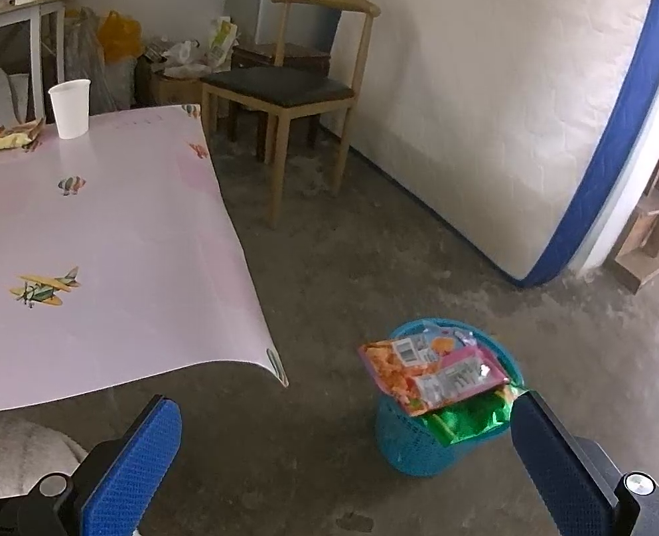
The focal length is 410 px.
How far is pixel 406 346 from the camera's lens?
23.54 inches

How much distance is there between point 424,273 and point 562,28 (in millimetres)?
858

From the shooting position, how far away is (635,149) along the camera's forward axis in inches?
38.11

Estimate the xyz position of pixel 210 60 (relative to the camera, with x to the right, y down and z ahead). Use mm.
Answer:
(-591, -1023, 1760)

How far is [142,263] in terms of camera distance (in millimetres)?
321

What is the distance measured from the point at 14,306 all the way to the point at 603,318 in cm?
147.5

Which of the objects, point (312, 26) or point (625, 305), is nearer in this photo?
point (625, 305)

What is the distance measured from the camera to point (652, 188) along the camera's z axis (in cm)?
144.4

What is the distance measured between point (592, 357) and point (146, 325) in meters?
1.166

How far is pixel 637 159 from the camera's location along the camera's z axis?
1.015 m

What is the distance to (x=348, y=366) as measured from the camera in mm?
858

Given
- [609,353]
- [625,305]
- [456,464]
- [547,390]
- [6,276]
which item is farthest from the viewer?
[625,305]

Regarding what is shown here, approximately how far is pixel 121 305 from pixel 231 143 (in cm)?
155.8

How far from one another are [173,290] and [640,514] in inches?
12.28

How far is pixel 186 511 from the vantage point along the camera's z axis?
55.3 centimetres

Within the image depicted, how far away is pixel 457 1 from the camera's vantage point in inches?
45.57

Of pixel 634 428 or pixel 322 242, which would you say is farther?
pixel 322 242

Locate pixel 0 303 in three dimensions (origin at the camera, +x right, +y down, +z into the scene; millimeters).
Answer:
(-274, 26, 254)

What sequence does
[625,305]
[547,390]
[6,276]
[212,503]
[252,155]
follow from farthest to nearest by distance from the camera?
[252,155]
[625,305]
[547,390]
[212,503]
[6,276]

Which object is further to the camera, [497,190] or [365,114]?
[365,114]

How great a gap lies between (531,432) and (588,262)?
4.914 feet

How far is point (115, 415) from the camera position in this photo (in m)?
0.664

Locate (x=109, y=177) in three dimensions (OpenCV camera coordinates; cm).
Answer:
(-26.8, -11.2, 43.5)
